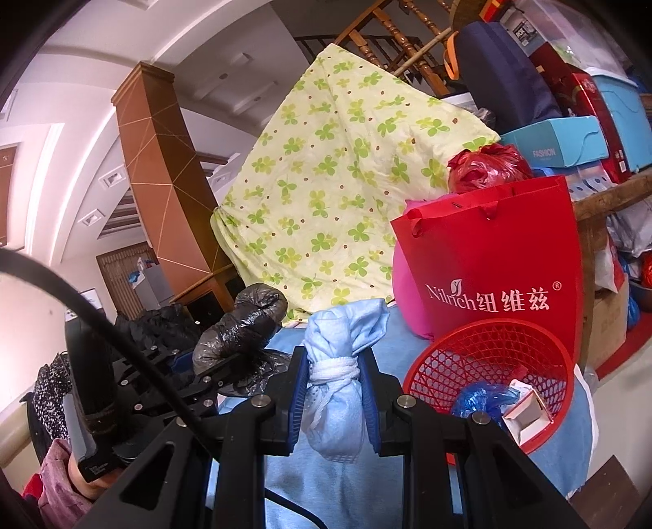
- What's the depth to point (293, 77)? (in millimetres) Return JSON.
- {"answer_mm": 2532}
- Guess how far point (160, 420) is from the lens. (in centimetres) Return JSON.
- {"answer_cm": 11.8}
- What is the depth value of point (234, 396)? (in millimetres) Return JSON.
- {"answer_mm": 217}
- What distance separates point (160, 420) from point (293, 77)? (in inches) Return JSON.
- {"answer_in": 151.7}
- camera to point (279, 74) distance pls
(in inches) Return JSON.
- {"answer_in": 92.8}
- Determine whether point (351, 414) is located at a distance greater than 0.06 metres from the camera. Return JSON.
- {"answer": true}
